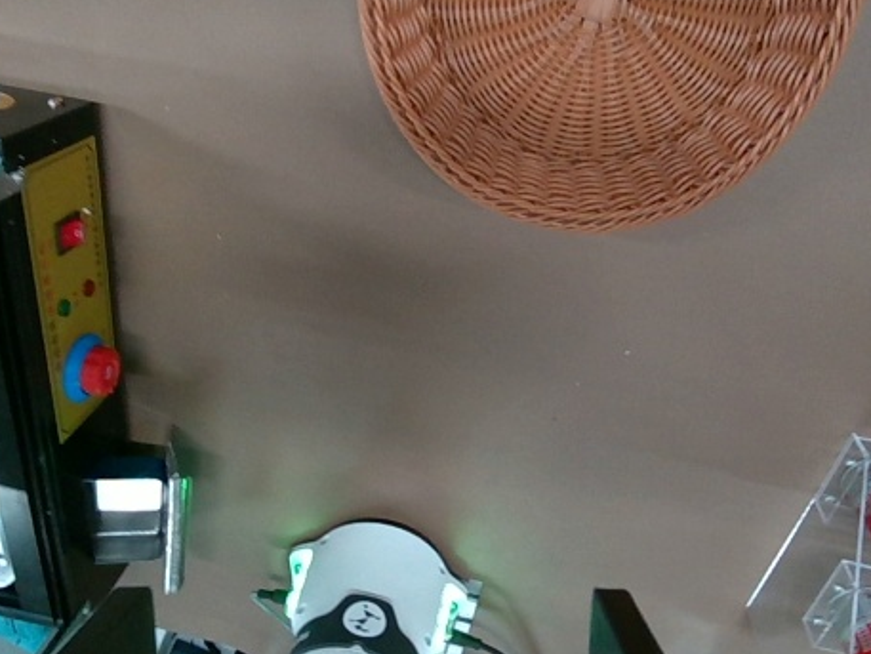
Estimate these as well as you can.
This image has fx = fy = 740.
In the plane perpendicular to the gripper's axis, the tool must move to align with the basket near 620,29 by 0.137m to the right and 0.215m up.
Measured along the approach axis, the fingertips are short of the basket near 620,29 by 0.360m.
